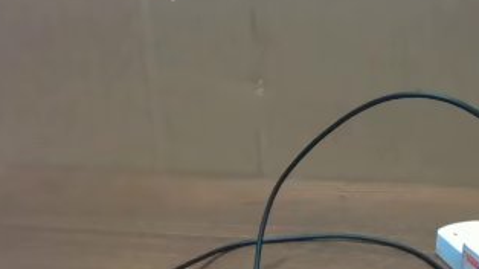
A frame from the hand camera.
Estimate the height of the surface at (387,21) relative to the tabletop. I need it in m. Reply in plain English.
Its height is 0.192 m.
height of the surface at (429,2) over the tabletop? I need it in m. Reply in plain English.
Its height is 0.211 m.
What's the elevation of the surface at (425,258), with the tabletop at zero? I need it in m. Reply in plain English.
It's 0.000 m up.
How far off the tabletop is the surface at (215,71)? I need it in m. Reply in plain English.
Its height is 0.135 m.
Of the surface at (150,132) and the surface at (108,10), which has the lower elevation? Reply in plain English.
The surface at (150,132) is lower.
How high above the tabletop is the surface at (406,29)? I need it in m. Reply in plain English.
Its height is 0.183 m.
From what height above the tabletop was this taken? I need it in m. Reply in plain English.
It's 0.256 m up.
